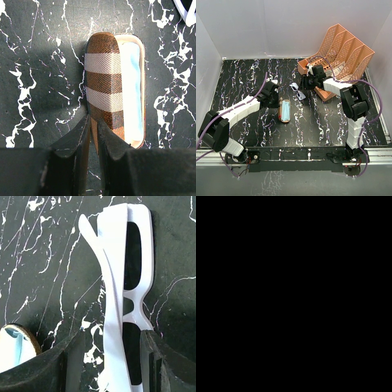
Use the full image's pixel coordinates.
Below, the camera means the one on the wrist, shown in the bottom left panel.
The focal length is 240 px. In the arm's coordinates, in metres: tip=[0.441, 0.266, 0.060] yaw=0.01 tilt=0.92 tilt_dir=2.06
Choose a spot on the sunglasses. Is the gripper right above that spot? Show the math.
Sunglasses: at (113, 298)
Where the gripper would land: (125, 328)
Gap right in the picture ~ -0.008 m
Gap up in the picture ~ 0.021 m
Picture right, in the arm's axes = (cos(yaw), sin(yaw)) = (cos(0.01), sin(0.01)) = (1.000, 0.010)
Picture up, in the arm's axes = (-sin(yaw), cos(yaw)) = (-0.010, 1.000)
Move = gap right * picture right + gap up * picture up = -0.008 * (1.000, 0.010) + 0.021 * (-0.010, 1.000) = (-0.008, 0.021) m
Goal = tip + move = (0.441, 0.266) + (-0.008, 0.021) = (0.433, 0.287) m
Length of the move = sqrt((-0.008)**2 + 0.021**2) = 0.022 m
Lined up (within 0.02 m)? 0.022 >= 0.02, so no
